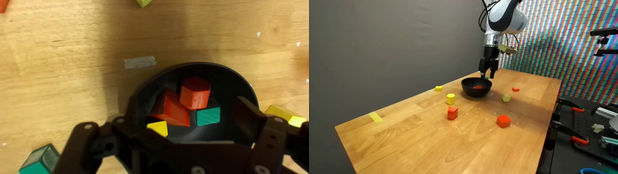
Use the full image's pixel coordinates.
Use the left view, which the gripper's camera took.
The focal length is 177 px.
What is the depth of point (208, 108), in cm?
23.0
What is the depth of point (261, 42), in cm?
25.4
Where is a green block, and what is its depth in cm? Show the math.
Position in the image: (208, 116)
Edges: (196, 118), (220, 114)
Size in the image = √((220 - 196)² + (118 - 114)²) = 24 px
Actual size ≈ 3.2 cm
Distance = focal length × actual size / size in the image = 177 × 3.2 / 24 = 23.6 cm
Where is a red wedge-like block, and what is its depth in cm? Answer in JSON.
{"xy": [174, 109], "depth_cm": 22.4}
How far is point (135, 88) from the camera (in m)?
0.241
